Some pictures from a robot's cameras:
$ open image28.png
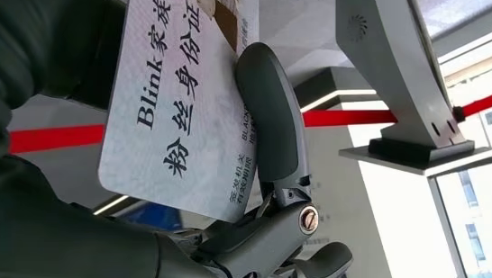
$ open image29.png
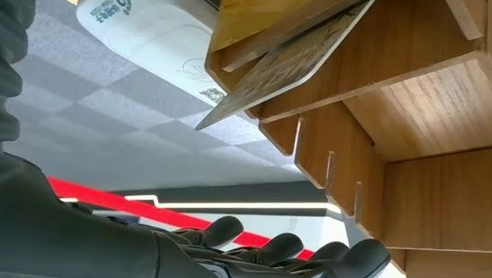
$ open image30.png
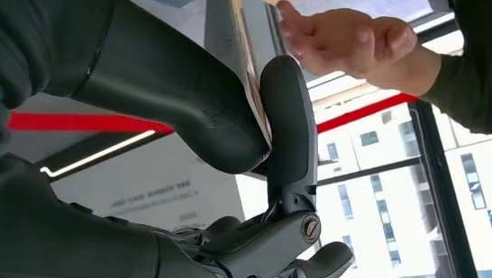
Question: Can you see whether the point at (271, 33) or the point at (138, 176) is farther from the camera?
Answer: The point at (138, 176)

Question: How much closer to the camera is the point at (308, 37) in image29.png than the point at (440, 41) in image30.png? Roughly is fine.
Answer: 3.1 m

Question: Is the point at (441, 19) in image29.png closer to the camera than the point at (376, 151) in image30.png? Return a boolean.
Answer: True

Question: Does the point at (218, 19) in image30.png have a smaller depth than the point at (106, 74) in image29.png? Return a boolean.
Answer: True

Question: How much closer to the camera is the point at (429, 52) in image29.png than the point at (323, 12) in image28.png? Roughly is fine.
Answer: 2.2 m

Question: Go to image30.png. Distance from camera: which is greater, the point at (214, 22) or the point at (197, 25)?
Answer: The point at (197, 25)

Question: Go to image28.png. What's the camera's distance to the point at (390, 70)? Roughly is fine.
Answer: 1.2 m

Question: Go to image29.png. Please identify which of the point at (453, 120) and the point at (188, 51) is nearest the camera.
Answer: The point at (453, 120)

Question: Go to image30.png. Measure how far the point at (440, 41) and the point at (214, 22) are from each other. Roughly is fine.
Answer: 2.5 m

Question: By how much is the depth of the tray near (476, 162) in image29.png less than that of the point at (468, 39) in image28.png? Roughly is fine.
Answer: 3.0 m

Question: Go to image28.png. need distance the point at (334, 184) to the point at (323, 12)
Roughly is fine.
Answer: 1.6 m

